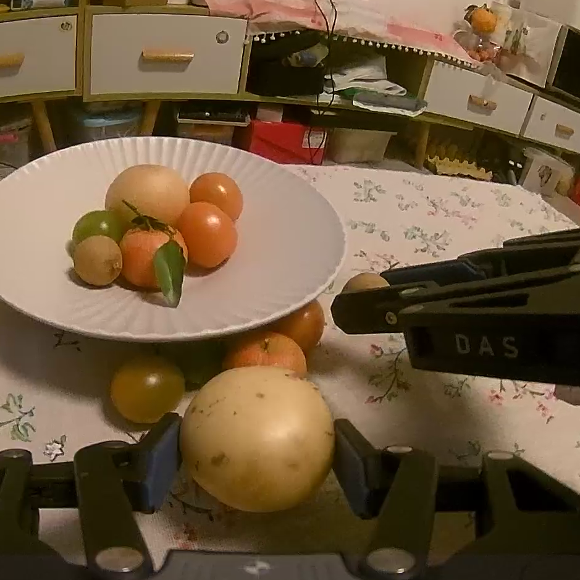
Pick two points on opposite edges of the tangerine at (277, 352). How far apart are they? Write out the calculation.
Physical size ~ 3.2 cm
Edge pixels: (233, 348), (305, 356)
Size in pixels = sqrt((305 - 233)**2 + (356 - 348)**2) = 72 px
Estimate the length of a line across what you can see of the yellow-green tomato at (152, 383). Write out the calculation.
Physical size ~ 3.3 cm
Edge pixels: (114, 411), (177, 366)
Size in pixels = sqrt((177 - 114)**2 + (411 - 366)**2) = 77 px
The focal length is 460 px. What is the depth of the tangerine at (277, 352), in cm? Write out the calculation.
Depth = focal length * physical size / size in pixels = 460 * 3.2 / 72 = 20.4 cm
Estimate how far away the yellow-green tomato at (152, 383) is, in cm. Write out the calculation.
Depth = focal length * physical size / size in pixels = 460 * 3.3 / 77 = 19.7 cm
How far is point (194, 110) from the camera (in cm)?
108.8
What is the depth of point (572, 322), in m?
0.087
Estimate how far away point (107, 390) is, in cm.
20.2
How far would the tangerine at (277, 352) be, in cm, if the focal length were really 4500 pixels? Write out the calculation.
Depth = focal length * physical size / size in pixels = 4500 * 3.2 / 72 = 200.0 cm
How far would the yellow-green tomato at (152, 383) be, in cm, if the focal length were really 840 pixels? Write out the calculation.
Depth = focal length * physical size / size in pixels = 840 * 3.3 / 77 = 36.0 cm
